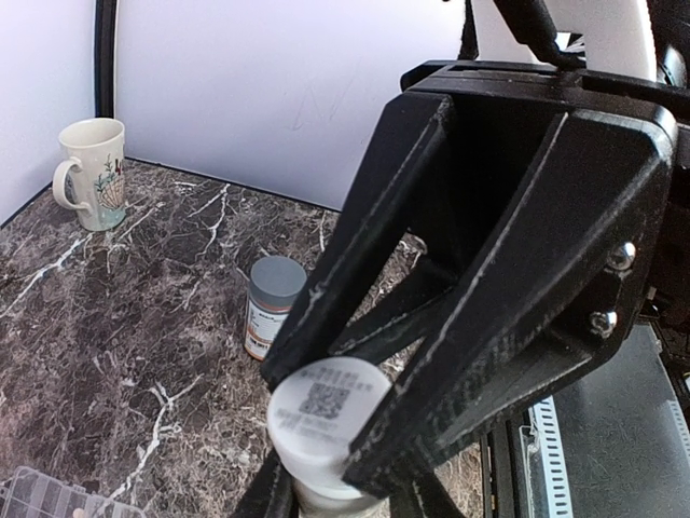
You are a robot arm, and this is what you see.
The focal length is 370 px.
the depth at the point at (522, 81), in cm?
Approximately 7.4cm
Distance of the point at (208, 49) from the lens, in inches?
Approximately 21.3in
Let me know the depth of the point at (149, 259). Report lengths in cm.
Approximately 44.1cm
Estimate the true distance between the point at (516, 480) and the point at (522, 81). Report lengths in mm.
Approximately 410mm
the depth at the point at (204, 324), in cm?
Approximately 39.5cm
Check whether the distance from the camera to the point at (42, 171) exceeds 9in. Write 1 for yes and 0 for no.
1
